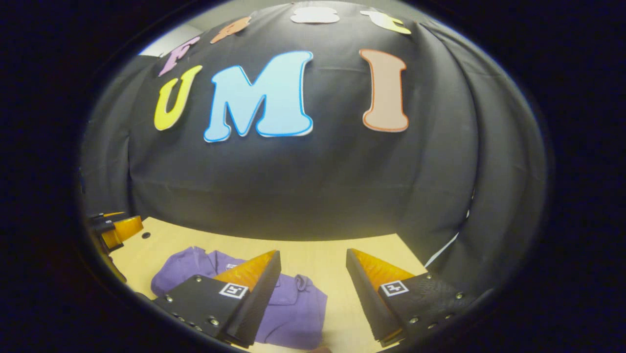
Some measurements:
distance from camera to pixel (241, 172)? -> Close to 41.0 cm.
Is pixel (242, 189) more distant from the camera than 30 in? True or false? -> false
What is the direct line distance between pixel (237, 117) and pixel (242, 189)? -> Looks like 23.8 cm.
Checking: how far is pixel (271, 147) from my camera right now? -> 39.1 cm.
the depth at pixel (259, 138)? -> 38.4 cm.
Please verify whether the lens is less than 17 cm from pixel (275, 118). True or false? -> false
